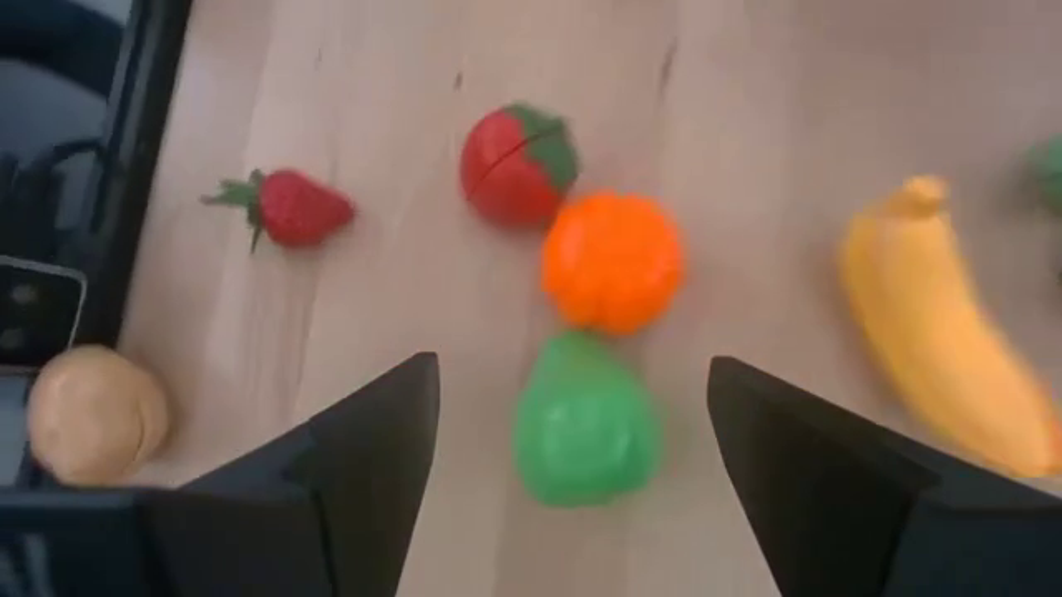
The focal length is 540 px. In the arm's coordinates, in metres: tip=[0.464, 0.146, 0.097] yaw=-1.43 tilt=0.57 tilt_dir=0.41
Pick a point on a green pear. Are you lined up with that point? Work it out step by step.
Green pear: pixel (583, 422)
Spot straight below the gripper: (598, 394)
Error right in the picture ≈ -0.004 m
Error up in the picture ≈ -0.008 m
Picture right, in the arm's axes = (cos(yaw), sin(yaw)) = (cos(-1.43), sin(-1.43)) = (0.140, -0.990)
Picture up, in the arm's axes = (-sin(yaw), cos(yaw)) = (0.990, 0.140)
Move = error right × picture right + error up × picture up = -0.004 × (0.140, -0.990) + (-0.008) × (0.990, 0.140) = (-0.008, 0.003) m
New position = tip + move = (0.464, 0.146) + (-0.008, 0.003) = (0.456, 0.149) m
Distance to move = √((-0.008)² + 0.003²) = 0.009 m
Lined up (within 0.02 m)? 0.009 < 0.02, so yes
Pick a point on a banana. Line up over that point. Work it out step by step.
Banana: pixel (933, 345)
Spot straight below the gripper: (598, 394)
Error right in the picture ≈ 0.106 m
Error up in the picture ≈ 0.015 m
Picture right, in the arm's axes = (cos(yaw), sin(yaw)) = (cos(-1.43), sin(-1.43)) = (0.140, -0.990)
Picture up, in the arm's axes = (-sin(yaw), cos(yaw)) = (0.990, 0.140)
Move = error right × picture right + error up × picture up = 0.106 × (0.140, -0.990) + 0.015 × (0.990, 0.140) = (0.030, -0.103) m
New position = tip + move = (0.464, 0.146) + (0.030, -0.103) = (0.494, 0.043) m
Distance to move = √(0.030² + (-0.103)²) = 0.107 m
Lined up already (within 0.02 m)? 0.107 ≥ 0.02, so no
